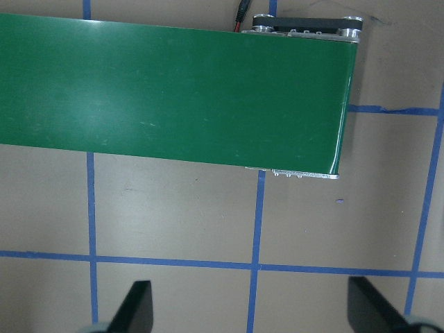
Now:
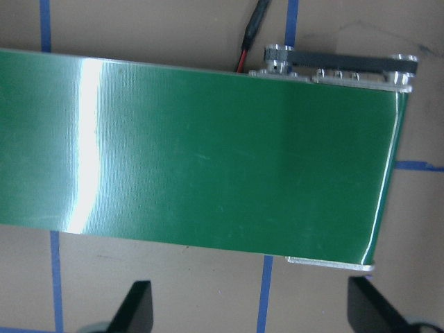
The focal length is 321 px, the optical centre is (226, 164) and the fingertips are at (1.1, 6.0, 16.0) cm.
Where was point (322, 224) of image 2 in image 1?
[297, 142]
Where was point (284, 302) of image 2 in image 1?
[274, 223]
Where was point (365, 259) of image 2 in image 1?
[333, 169]
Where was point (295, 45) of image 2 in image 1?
[276, 15]
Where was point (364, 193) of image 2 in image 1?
[327, 118]
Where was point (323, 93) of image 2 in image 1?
[292, 43]
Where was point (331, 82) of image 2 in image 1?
[300, 36]
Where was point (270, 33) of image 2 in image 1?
[257, 9]
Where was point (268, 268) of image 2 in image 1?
[261, 193]
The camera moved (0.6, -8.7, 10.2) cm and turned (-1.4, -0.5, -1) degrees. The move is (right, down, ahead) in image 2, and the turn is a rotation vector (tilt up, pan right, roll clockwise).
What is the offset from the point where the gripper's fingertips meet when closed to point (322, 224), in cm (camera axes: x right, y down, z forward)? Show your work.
Match in image 1: (297, 142)
Lens distortion: small
Without the rotation = (297, 142) rotated by (1.4, 0.5, 1) degrees = (301, 135)
Parallax in y = 135 − 224 = -89 px
Pixels from centre = 135 − 164 = -29 px
Depth = (focal length × move down − pixels from centre × move ahead) / parallax = (321 × (-8.7) − (-29) × 10.2) / (-89) = (-2792.7 − (-295.8)) / (-89) = -2496.9 / (-89) = 28.1 cm
Right of the camera = (x − centre x) × depth / focal length = (322 − 226) × 28.1 / 321 = 8.4 cm
Down from the camera = (y − centre y) × depth / focal length = (224 − 164) × 28.1 / 321 = 5.3 cm
Offset = (right, down, depth) − fingertips = (8.4, 5.3, 28.1) − (1.1, 6.0, 16.0) = (7.3, -0.7, 12.1) cm
Is that point where the fingertips would close? no
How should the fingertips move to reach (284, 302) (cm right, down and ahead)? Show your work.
Match in image 1: (274, 223)
Lens distortion: small
Without the rotation = (274, 223) rotated by (1.4, 0.5, 1) degrees = (276, 216)
Parallax in y = 216 − 302 = -86 px
Pixels from centre = 216 − 164 = 52 px
Depth = (focal length × move down − pixels from centre × move ahead) / parallax = (321 × (-8.7) − 52 × 10.2) / (-86) = (-2792.7 − 530.4) / (-86) = -3323.1 / (-86) = 38.6 cm
Right of the camera = (x − centre x) × depth / focal length = (284 − 226) × 38.6 / 321 = 7.0 cm
Down from the camera = (y − centre y) × depth / focal length = (302 − 164) × 38.6 / 321 = 16.6 cm
Offset = (right, down, depth) − fingertips = (7.0, 16.6, 38.6) − (1.1, 6.0, 16.0) = (5.9, 10.6, 22.6) cm
Is that point where the fingertips would close? no
